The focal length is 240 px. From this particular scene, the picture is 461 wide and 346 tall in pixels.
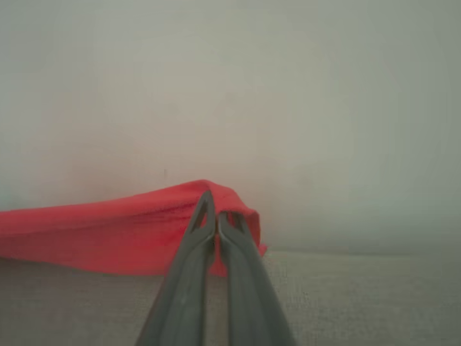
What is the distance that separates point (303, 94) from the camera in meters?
0.242

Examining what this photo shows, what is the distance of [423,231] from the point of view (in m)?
0.315

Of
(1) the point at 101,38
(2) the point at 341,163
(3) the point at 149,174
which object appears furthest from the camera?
(3) the point at 149,174

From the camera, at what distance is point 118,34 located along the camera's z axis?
0.764 ft

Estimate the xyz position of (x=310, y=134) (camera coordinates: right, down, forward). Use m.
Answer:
(0.088, -0.042, 0.264)

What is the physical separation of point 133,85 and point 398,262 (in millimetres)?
307

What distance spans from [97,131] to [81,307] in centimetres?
21.1

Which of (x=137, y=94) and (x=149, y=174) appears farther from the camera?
(x=149, y=174)

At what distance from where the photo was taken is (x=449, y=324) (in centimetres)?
14.0

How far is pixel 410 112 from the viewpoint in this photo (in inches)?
9.37

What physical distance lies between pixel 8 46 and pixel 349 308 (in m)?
0.414

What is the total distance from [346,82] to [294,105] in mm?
52

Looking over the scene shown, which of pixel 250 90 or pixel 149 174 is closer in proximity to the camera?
pixel 250 90

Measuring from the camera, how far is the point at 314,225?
33.2cm

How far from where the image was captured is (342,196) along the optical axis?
11.88 inches

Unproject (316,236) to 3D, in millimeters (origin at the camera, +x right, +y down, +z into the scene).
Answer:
(127, 94, 342)

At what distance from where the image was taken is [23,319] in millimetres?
154

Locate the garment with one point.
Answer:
[86, 231]

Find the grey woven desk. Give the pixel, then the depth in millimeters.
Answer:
(398, 298), 159 millimeters
